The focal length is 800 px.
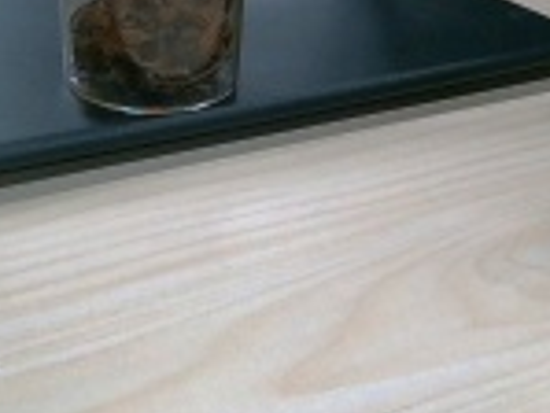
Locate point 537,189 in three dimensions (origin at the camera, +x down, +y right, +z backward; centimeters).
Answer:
(-0.6, 8.6, -26.8)

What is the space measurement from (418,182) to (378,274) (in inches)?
2.17

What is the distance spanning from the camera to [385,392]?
0.18m

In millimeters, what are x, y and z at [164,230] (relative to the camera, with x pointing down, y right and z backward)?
(7, -32, -228)

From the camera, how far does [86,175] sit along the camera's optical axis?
0.824ft

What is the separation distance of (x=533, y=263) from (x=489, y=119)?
9.7cm

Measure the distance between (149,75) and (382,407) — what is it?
0.14 meters

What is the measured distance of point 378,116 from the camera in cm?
30.6

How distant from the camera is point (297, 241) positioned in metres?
0.23

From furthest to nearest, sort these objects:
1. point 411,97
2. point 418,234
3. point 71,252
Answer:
point 411,97 > point 418,234 > point 71,252

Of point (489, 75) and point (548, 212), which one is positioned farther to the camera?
point (489, 75)

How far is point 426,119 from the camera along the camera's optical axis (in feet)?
1.01

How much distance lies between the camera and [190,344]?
0.622 ft

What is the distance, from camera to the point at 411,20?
0.38 m

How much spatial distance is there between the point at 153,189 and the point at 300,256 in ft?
0.18

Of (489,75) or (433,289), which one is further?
(489,75)

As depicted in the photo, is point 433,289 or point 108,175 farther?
point 108,175

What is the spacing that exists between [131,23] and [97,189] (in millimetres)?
55

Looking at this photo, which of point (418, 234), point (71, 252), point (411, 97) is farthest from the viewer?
point (411, 97)

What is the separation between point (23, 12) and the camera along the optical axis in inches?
13.62

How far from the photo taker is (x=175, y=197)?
0.800 feet

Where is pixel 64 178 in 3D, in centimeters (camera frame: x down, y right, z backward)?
(-0.9, -6.6, -24.8)

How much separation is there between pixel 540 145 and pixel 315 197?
97 millimetres
